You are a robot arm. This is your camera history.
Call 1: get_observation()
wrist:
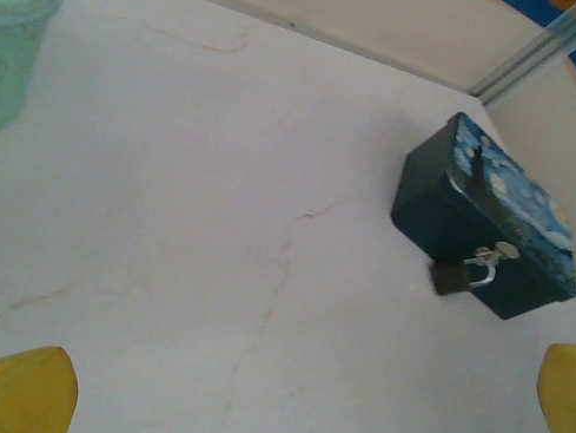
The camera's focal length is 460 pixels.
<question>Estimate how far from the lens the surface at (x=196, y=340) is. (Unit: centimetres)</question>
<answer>26.9 centimeters.</answer>
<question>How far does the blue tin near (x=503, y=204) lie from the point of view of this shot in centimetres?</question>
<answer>41.5 centimeters.</answer>
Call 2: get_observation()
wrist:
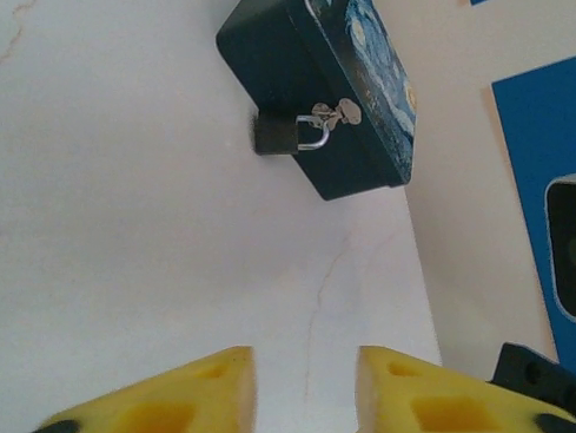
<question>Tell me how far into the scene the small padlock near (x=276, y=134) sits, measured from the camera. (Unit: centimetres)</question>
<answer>32.4 centimeters.</answer>
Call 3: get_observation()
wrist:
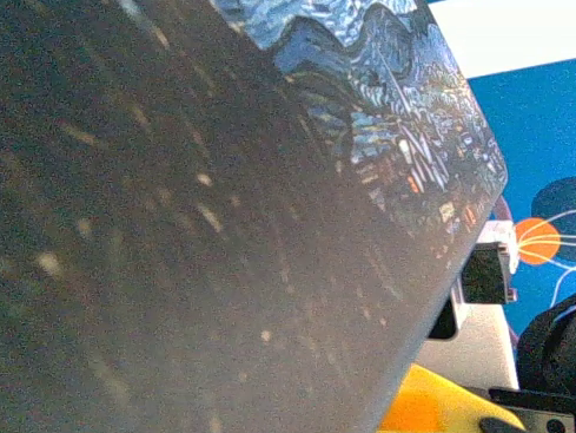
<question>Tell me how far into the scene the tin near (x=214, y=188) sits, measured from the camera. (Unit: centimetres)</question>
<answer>4.9 centimeters.</answer>
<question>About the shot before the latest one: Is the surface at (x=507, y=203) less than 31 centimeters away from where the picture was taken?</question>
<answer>No.</answer>
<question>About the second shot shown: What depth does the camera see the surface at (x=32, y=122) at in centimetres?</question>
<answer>19.4 centimeters.</answer>
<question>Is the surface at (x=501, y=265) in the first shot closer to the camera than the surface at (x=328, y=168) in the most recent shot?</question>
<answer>No.</answer>
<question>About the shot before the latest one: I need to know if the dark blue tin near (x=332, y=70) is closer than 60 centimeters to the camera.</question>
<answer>Yes.</answer>
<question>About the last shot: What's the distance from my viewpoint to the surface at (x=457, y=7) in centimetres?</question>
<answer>60.7 centimeters.</answer>
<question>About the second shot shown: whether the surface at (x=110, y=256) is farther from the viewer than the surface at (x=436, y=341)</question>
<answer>No.</answer>
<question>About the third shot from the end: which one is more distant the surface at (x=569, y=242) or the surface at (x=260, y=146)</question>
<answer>The surface at (x=569, y=242).</answer>
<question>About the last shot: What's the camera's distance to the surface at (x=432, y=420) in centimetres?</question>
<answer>6.4 centimeters.</answer>
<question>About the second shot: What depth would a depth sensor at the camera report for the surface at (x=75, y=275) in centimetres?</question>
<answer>19.8 centimeters.</answer>
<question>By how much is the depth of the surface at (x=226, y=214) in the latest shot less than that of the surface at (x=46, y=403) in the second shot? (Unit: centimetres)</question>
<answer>12.9 centimeters.</answer>
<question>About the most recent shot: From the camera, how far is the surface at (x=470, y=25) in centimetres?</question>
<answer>60.4 centimeters.</answer>
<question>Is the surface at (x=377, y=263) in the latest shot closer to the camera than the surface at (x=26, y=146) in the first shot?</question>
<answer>Yes.</answer>
